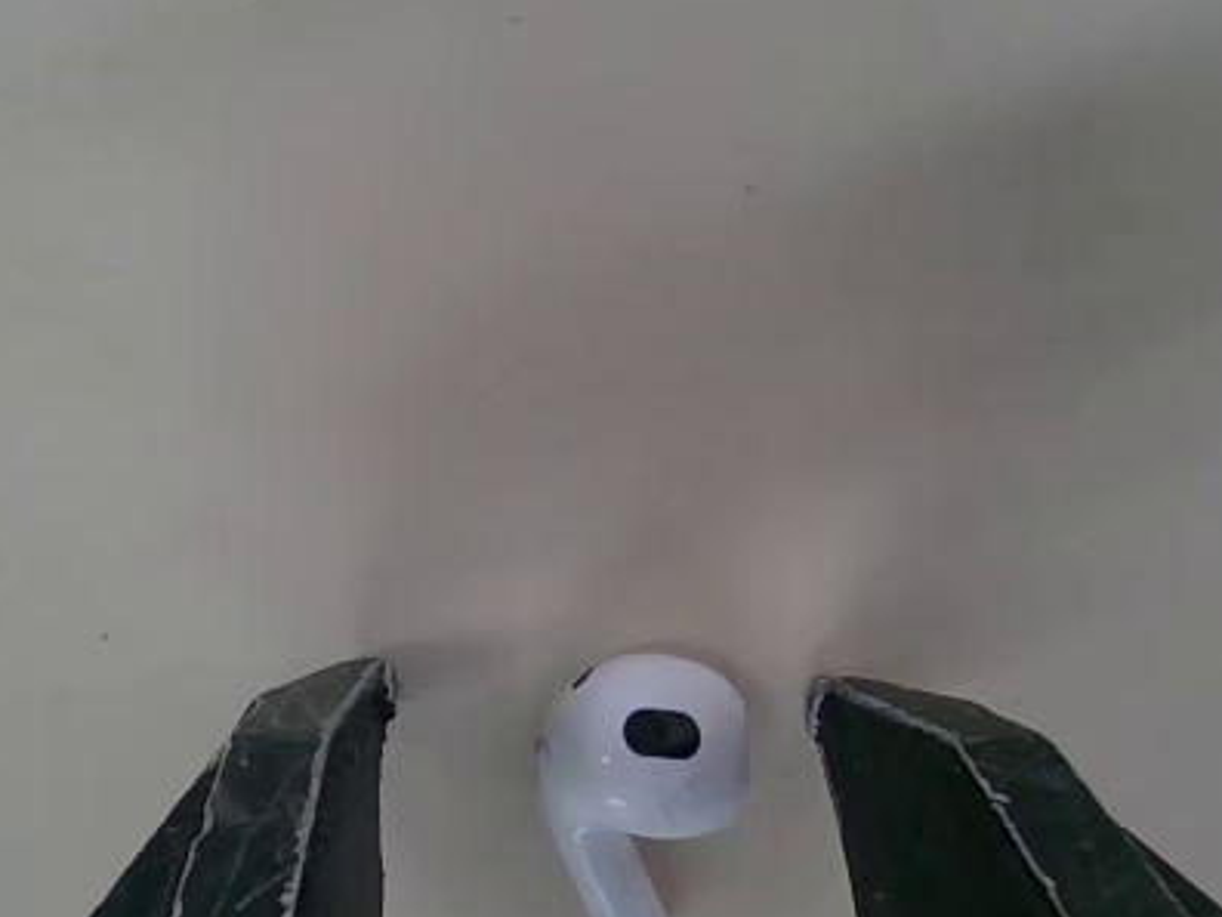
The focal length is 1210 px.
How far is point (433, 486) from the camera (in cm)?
10.3
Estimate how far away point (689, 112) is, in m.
0.096
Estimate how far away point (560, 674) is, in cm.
10.7
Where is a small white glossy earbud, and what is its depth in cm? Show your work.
Location: (640, 742)
Edge pixels: (550, 821), (729, 821)
Span in pixels = 729 - 550 = 179 px
Physical span ~ 1.6 cm
Distance = focal length * physical span / span in pixels = 1210 * 1.6 / 179 = 10.8 cm
